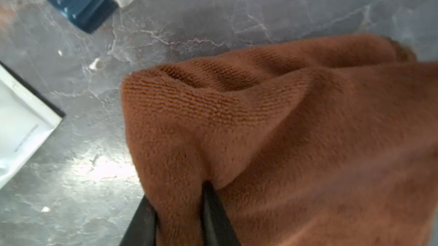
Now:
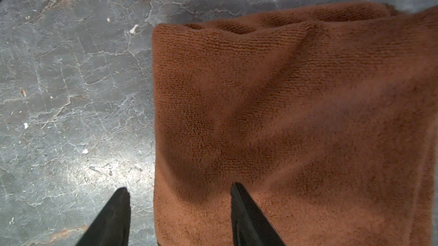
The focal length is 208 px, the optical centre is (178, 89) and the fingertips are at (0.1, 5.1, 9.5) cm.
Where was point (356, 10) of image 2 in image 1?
[360, 48]
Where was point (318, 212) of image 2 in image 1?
out of view
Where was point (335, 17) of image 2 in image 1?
[337, 57]
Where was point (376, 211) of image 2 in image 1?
out of view
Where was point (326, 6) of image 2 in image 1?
[325, 42]
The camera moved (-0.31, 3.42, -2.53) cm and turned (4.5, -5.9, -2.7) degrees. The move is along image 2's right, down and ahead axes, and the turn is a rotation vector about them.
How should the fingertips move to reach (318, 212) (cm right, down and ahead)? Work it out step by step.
Match in image 1: out of view, so can't triangulate
Estimated depth ≈ 11.9 cm
Right of the camera ≈ 8.0 cm
Down from the camera ≈ 6.6 cm
From the fingertips = (right, down, depth) − fingertips = (8.0, 6.6, 11.9) − (0.1, 5.1, 9.5) = (7.9, 1.5, 2.4) cm
If I closed now, would that point be between the fingertips? no
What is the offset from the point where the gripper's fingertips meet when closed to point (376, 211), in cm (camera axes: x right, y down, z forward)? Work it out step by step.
Match in image 1: out of view, so can't triangulate
Estimated depth ≈ 11.6 cm
Right of the camera ≈ 11.1 cm
Down from the camera ≈ 6.4 cm
From the fingertips = (right, down, depth) − fingertips = (11.1, 6.4, 11.6) − (0.1, 5.1, 9.5) = (11.0, 1.3, 2.1) cm
If I closed now, would that point be between the fingertips? no
